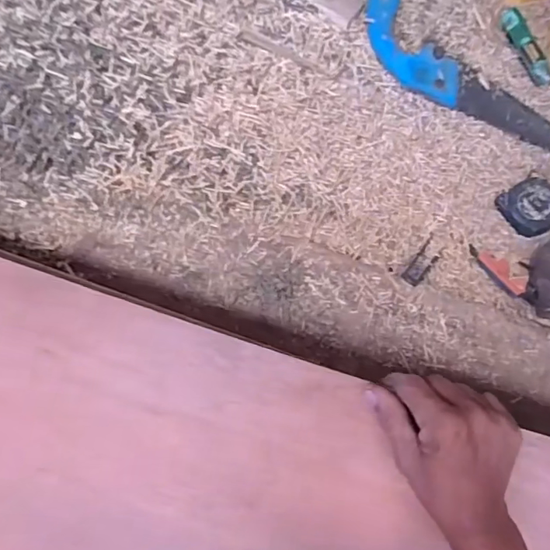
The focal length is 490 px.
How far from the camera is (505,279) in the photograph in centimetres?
65.9

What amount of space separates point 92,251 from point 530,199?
625 mm

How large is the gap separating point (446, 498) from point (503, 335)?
35.2 centimetres

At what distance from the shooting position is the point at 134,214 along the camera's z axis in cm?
75.1

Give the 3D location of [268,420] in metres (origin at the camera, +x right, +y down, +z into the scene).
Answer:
(-0.005, 0.137, 0.451)

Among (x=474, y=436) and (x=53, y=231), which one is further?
(x=53, y=231)

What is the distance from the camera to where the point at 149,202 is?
29.64 inches

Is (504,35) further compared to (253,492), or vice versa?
(504,35)

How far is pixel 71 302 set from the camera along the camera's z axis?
1.629ft

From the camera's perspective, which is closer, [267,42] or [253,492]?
[253,492]

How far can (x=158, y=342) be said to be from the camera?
469 millimetres

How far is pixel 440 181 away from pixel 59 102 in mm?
544

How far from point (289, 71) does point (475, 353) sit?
0.47 meters

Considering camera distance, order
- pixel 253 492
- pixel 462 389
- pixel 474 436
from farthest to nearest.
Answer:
1. pixel 253 492
2. pixel 462 389
3. pixel 474 436

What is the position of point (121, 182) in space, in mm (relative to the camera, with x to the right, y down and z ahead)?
(-214, -127, 758)

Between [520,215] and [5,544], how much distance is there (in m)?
0.75

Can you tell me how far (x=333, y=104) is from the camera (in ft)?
2.37

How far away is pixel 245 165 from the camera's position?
0.74m

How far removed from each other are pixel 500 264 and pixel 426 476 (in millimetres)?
400

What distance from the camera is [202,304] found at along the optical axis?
2.315 feet

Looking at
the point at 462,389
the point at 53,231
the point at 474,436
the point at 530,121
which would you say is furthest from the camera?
the point at 53,231

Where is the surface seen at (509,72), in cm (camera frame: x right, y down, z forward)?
(33.4, -28.3, 69.1)

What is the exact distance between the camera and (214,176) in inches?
29.27
